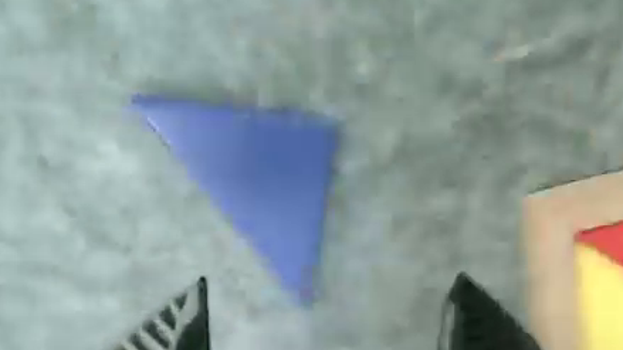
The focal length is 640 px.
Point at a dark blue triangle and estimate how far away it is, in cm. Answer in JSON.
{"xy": [257, 170], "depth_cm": 15.7}
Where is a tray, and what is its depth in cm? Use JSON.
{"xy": [551, 264], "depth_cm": 15.9}
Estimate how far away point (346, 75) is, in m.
0.15
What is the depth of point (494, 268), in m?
0.17
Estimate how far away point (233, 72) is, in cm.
15.0
